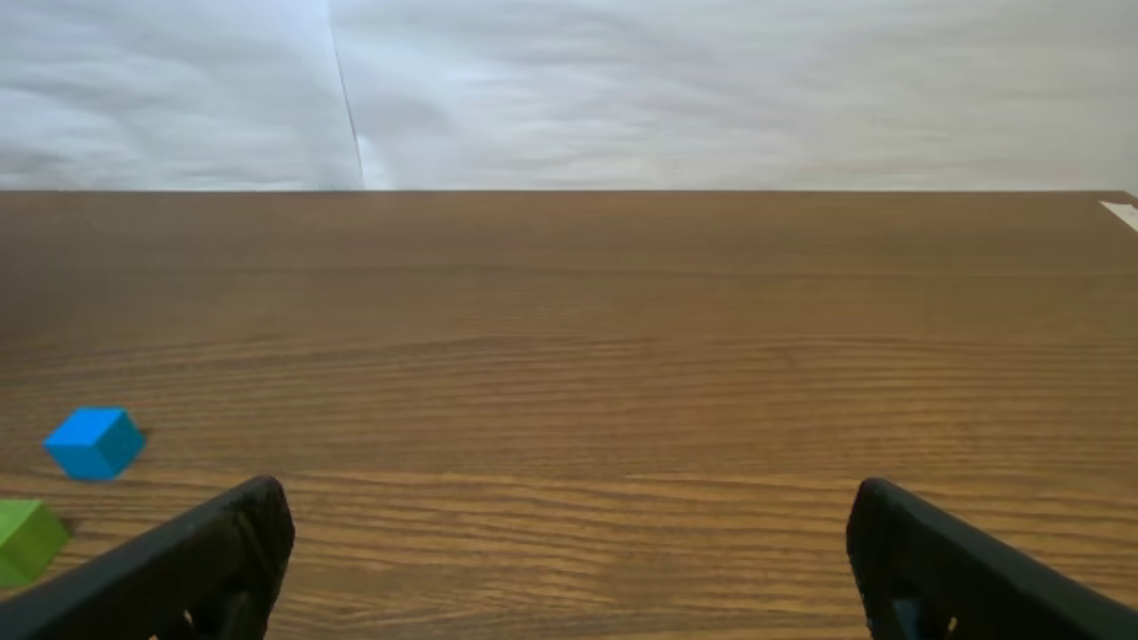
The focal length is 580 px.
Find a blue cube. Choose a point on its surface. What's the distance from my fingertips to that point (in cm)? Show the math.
Where the fingertips would meet: pixel (568, 505), depth ≈ 9.9 cm
Blue cube: pixel (95, 441), depth ≈ 29.5 cm
Forward = object depth - fingertip depth = 29.5 - 9.9 = 19.6 cm
Right of the fingertips ≈ -24.1 cm
Down from the fingertips ≈ 2.8 cm
Total distance = √(forward² + right² + down²) = √(19.6² + (-24.1)² + 2.8²) = 31.2 cm
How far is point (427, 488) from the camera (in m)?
0.30
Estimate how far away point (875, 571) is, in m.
0.09
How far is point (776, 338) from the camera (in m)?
0.40
